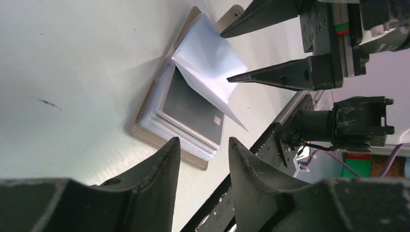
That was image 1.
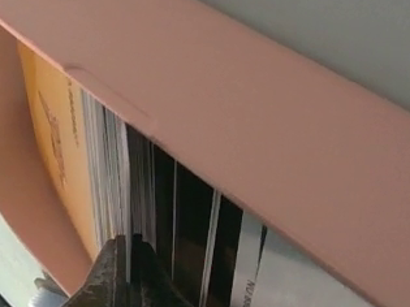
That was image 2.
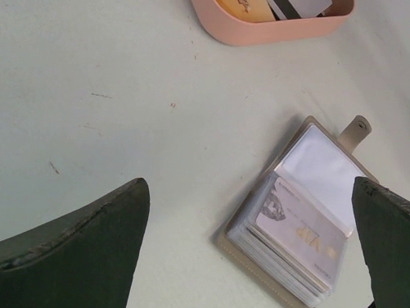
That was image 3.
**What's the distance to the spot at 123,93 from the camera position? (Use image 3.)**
300 millimetres.

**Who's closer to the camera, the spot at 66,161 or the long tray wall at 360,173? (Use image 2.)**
The long tray wall at 360,173.

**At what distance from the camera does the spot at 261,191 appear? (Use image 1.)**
58 millimetres.

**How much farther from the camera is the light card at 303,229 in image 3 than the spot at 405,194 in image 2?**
201 millimetres.

